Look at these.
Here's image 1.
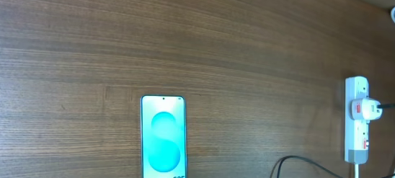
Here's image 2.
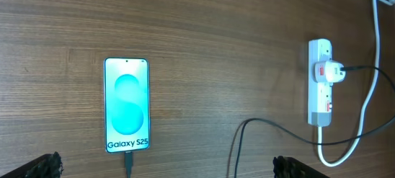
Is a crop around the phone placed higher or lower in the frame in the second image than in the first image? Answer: higher
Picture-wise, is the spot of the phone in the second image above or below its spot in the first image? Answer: above
